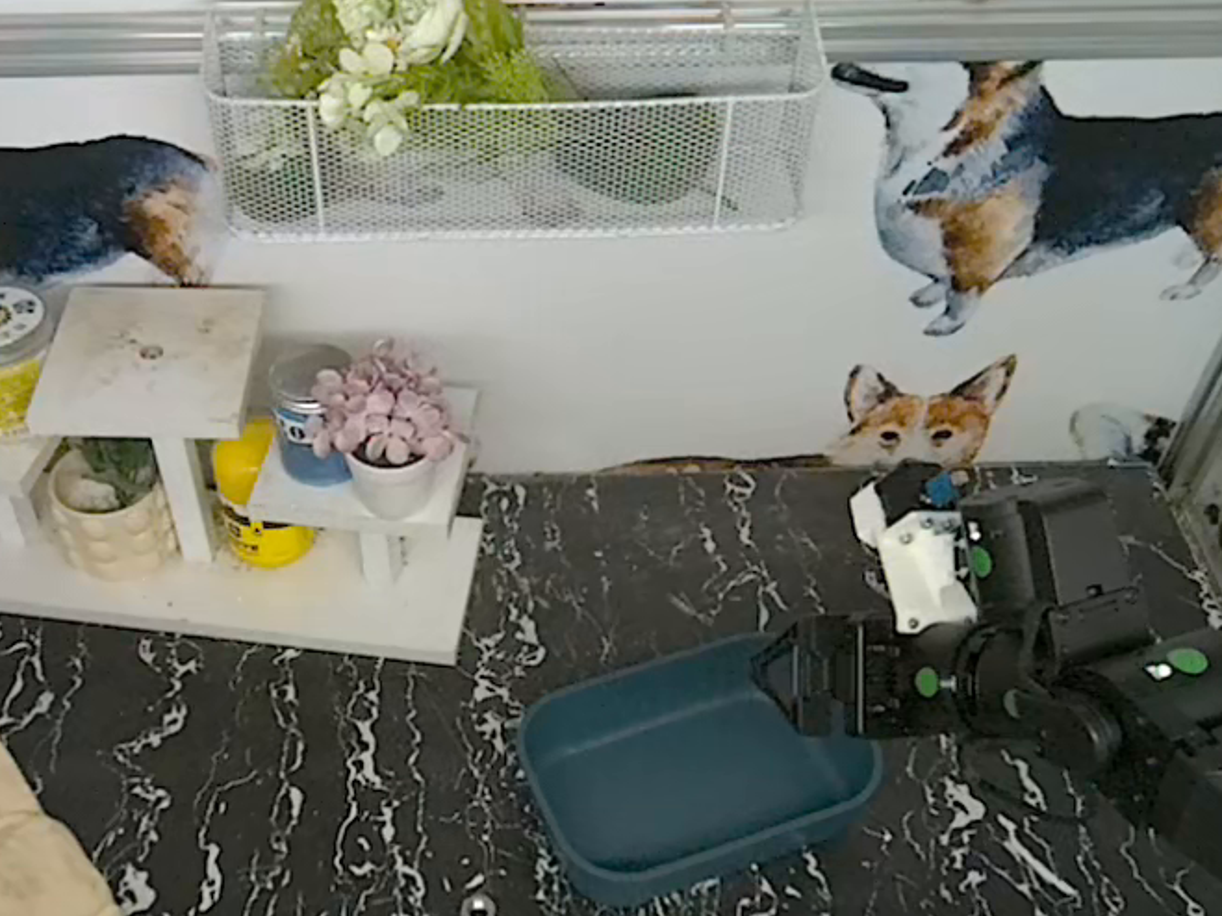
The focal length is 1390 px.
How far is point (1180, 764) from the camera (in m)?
0.557
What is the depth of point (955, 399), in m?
1.232
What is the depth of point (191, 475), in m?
1.096
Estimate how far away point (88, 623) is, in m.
1.139
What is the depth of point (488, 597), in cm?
116.0
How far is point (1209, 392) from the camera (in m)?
1.203
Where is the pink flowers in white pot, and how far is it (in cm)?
(381, 414), 91.2 cm
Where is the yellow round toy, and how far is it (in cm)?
(236, 468), 107.4 cm
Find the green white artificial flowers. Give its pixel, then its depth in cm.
(420, 13), 78.6 cm
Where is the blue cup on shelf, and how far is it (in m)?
(293, 371), 0.987 m
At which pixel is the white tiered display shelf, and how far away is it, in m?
(175, 470), 1.089 m
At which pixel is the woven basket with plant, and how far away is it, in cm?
(114, 518), 110.5 cm
